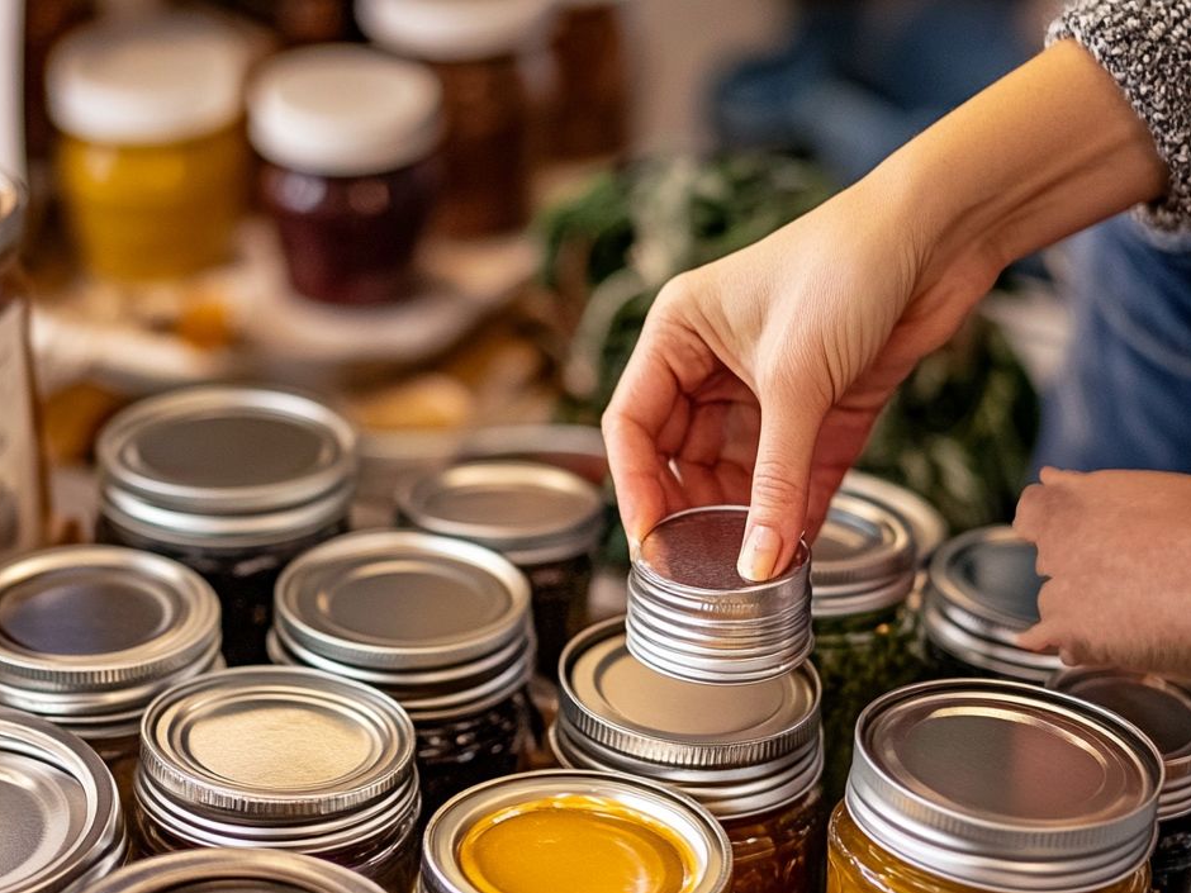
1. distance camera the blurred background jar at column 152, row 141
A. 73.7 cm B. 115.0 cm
B
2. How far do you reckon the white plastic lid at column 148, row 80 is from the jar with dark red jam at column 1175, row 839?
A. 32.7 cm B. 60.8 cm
B
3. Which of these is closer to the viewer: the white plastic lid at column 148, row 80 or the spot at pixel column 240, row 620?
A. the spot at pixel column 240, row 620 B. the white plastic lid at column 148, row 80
A
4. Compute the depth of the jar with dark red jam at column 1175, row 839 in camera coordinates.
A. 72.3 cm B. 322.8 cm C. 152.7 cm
A
